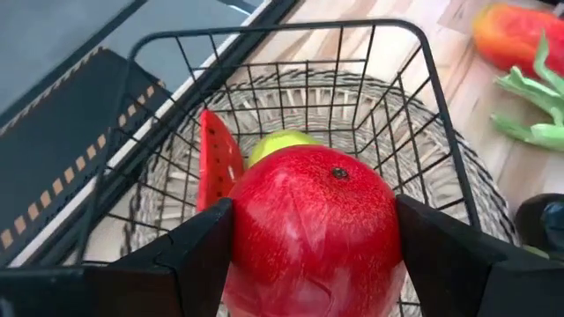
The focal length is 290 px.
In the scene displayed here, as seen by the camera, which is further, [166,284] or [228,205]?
[228,205]

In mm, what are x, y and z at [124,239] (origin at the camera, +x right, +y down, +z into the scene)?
(-162, 79, 286)

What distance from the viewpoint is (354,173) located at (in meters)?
0.107

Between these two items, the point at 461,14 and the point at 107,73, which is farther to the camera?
the point at 107,73

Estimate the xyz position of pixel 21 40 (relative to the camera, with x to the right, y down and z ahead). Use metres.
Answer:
(-1.429, -0.652, 1.536)

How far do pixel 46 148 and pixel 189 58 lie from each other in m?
0.764

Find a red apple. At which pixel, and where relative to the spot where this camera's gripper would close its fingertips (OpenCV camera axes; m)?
(314, 230), offset (-0.001, 0.003, -0.020)

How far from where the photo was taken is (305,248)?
0.088 meters

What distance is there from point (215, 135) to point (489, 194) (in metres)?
0.277

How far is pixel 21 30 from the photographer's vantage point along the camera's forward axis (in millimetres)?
1565

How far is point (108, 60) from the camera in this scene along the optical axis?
4.782 feet

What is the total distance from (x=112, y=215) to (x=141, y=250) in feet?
0.818

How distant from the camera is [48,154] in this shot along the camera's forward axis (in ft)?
4.088

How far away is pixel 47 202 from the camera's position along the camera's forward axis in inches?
45.53

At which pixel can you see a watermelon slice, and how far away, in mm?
(216, 163), 247 mm

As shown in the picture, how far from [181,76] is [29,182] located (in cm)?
79.4

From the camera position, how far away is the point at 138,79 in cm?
138.3

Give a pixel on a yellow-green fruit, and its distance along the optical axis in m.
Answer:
[281,140], 0.242 m

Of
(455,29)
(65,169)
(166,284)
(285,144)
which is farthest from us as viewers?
(65,169)

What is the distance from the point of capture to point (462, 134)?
0.318 metres
